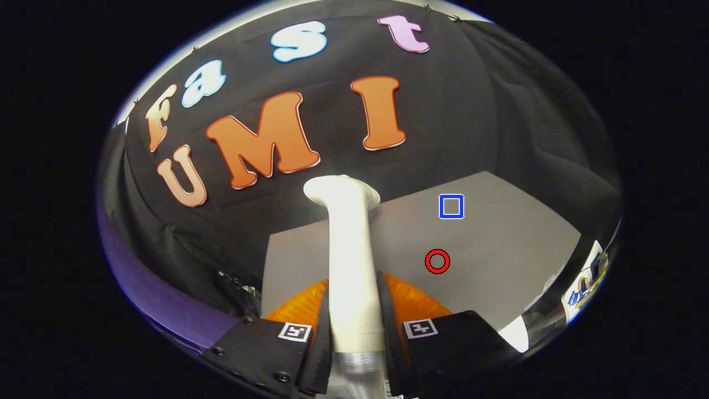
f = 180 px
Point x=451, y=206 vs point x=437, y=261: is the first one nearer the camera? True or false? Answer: False
